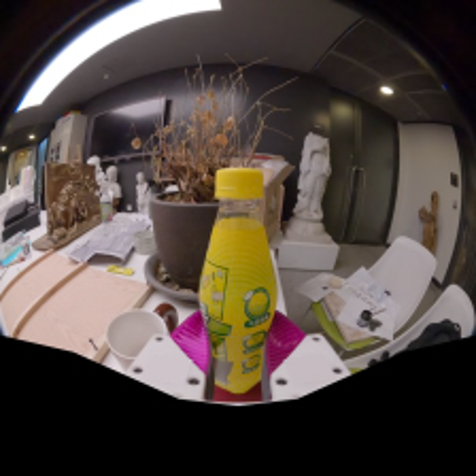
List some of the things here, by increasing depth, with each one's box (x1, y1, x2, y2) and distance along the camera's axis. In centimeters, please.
1. white cup: [106, 310, 168, 370], 19.9 cm
2. dark gray plant pot: [149, 198, 219, 291], 32.9 cm
3. cardboard box: [251, 153, 295, 242], 64.7 cm
4. white statue: [285, 132, 332, 242], 205.7 cm
5. black television: [89, 98, 166, 159], 208.4 cm
6. white statue: [100, 166, 121, 212], 221.6 cm
7. white statue: [136, 172, 151, 215], 223.5 cm

